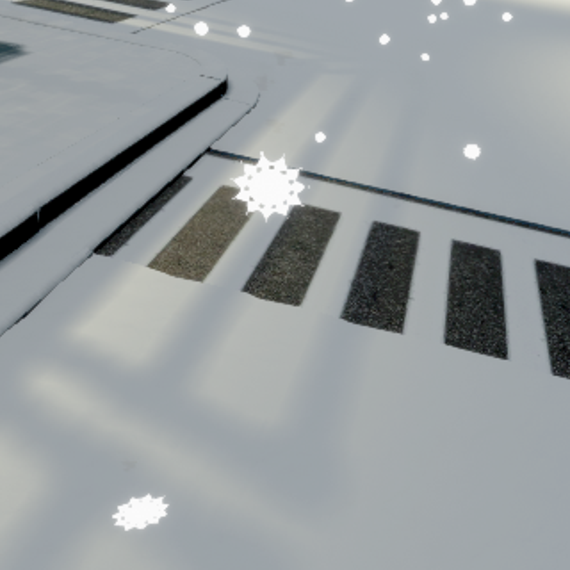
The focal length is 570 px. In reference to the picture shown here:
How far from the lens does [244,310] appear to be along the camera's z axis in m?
3.82

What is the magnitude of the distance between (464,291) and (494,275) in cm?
40

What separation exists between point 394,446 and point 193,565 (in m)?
1.11

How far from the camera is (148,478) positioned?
2.86 metres

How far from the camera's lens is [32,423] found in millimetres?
3055

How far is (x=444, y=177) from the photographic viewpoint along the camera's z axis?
572cm

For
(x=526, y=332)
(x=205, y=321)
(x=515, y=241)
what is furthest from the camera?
(x=515, y=241)

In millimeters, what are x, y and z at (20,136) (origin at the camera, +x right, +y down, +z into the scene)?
(-2203, -1285, 4884)

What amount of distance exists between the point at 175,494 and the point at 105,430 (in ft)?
1.68

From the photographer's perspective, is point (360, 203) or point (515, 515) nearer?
point (515, 515)

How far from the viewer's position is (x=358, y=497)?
2.86 metres

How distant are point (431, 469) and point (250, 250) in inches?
82.8

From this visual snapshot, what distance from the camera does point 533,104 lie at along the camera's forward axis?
8135mm

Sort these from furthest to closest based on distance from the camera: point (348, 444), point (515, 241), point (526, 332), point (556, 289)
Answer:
point (515, 241), point (556, 289), point (526, 332), point (348, 444)

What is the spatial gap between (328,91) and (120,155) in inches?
144

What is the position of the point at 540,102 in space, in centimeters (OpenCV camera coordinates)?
(401, -286, 824)

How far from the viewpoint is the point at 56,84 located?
233 inches

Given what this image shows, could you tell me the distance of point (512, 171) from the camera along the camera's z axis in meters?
6.01

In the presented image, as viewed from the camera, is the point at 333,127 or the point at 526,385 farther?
the point at 333,127

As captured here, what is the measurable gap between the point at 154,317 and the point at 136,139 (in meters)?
2.09

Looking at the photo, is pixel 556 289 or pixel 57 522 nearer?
pixel 57 522

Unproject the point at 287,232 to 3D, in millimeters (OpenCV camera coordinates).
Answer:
(38, -454, 4651)

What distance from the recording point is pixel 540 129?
7.24 meters
